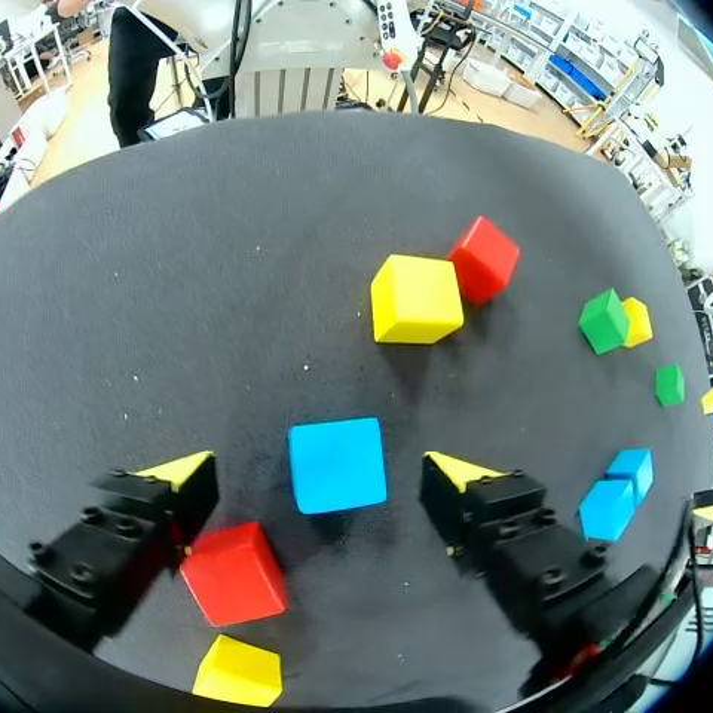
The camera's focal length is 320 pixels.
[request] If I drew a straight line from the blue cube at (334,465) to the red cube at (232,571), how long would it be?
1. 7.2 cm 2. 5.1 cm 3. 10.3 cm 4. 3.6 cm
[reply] 2
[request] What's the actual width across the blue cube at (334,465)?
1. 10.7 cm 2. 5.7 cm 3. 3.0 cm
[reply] 3
